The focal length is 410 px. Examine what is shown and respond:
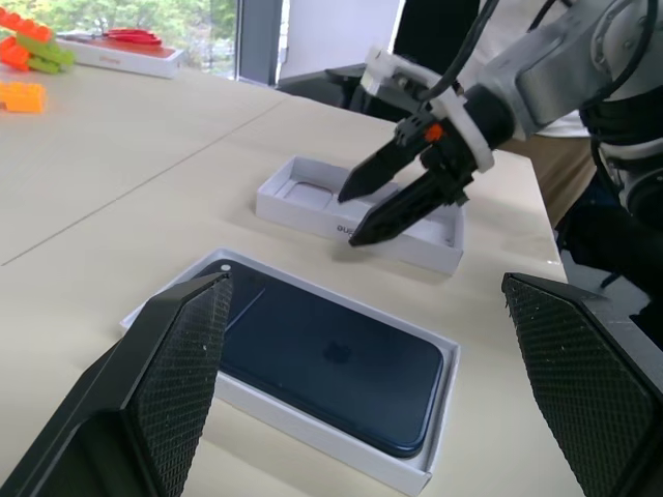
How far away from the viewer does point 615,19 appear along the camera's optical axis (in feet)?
0.792

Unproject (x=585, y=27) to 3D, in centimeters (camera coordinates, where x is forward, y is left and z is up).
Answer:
(25.0, -15.4, 13.8)

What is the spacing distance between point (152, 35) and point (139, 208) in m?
0.491

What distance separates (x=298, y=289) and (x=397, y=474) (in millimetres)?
120

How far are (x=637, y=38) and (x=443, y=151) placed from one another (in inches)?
4.84

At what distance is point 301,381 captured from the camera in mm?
207

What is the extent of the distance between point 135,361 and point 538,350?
78 mm

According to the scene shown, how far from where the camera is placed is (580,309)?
7.4cm

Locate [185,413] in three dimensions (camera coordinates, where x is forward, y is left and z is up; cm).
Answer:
(7.4, 2.6, -2.9)

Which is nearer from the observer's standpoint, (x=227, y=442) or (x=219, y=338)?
(x=219, y=338)

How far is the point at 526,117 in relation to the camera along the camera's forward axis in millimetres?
279

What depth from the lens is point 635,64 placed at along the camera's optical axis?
0.802 feet

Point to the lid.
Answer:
[310, 199]

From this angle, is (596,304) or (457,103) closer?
(596,304)

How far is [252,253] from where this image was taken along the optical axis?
0.310m

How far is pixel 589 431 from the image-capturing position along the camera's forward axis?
0.230ft

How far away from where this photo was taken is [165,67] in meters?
0.617

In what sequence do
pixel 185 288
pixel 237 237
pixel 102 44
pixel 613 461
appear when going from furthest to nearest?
pixel 102 44
pixel 237 237
pixel 185 288
pixel 613 461
